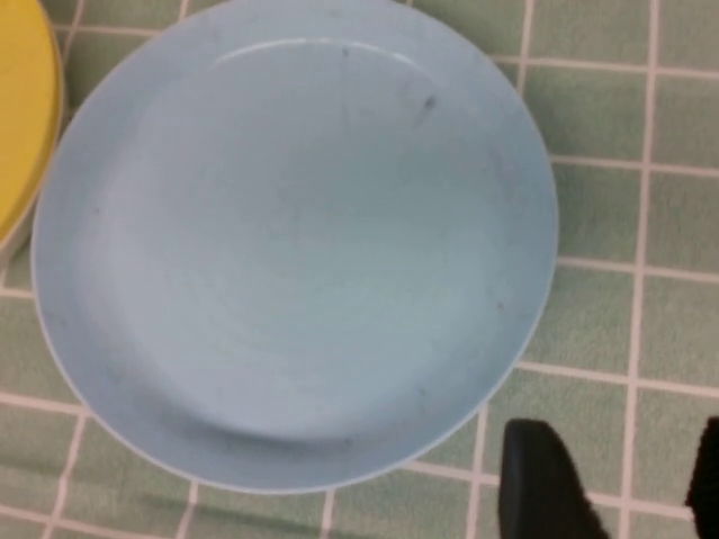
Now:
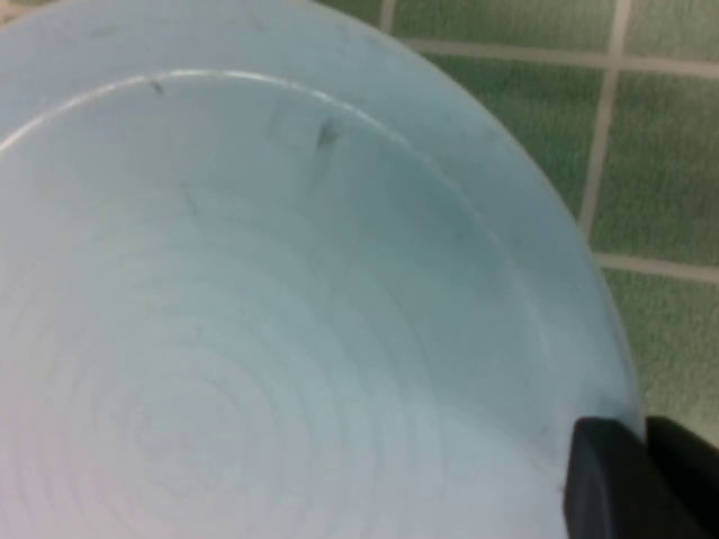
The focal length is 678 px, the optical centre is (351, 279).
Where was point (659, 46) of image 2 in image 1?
[562, 40]
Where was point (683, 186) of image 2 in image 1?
[579, 111]
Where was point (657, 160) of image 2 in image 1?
[564, 98]
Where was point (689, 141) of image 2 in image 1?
[581, 88]
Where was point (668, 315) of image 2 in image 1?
[575, 180]
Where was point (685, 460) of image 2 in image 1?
on the gripper
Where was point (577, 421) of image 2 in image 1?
on the gripper
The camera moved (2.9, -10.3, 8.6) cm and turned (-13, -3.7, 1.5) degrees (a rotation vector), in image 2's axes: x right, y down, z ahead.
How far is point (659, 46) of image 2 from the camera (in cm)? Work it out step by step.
Match in image 1: (562, 40)
Lens distortion: small
Without the rotation = (562, 40) rotated by (13, 3.7, -1.5) degrees = (631, -168)
Disparity in y = -168 − 46 = -214 px
Pixels from centre = -168 − 279 = -447 px
Depth = (focal length × move down − pixels from centre × move ahead) ÷ disparity = (678 × (-10.3) − (-447) × 8.6) ÷ (-214) = (-6983.4 − (-3844.2)) ÷ (-214) = -3139.2 ÷ (-214) = 14.7 cm
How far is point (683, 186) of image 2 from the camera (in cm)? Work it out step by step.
Match in image 1: (579, 111)
Lens distortion: small
Without the rotation = (579, 111) rotated by (13, 3.7, -1.5) degrees = (645, -80)
Disparity in y = -80 − 186 = -266 px
Pixels from centre = -80 − 279 = -359 px
Depth = (focal length × move down − pixels from centre × move ahead) ÷ disparity = (678 × (-10.3) − (-359) × 8.6) ÷ (-266) = (-6983.4 − (-3087.4)) ÷ (-266) = -3896 ÷ (-266) = 14.6 cm
